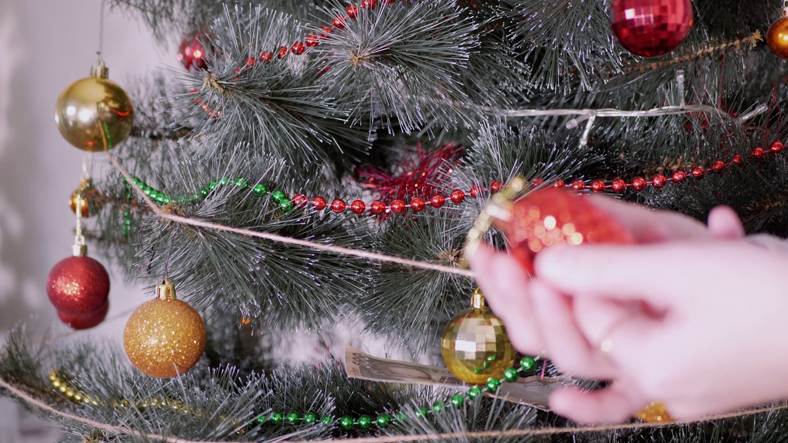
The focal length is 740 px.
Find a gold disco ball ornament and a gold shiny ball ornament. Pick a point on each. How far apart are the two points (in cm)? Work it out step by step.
Gold disco ball ornament: pixel (477, 344), depth ≈ 47.9 cm
Gold shiny ball ornament: pixel (165, 335), depth ≈ 53.7 cm
Difference in the image plane ≈ 21.9 cm
Depth difference = 53.7 − 47.9 = 5.8 cm
Total distance = √(difference in the image plane² + depth difference²) = √(21.9² + 5.8²) = 22.7 cm
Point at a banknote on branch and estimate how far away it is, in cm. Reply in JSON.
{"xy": [444, 378], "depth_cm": 52.6}
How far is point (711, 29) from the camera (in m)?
0.626
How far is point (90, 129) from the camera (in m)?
0.600
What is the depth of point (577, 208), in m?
0.337
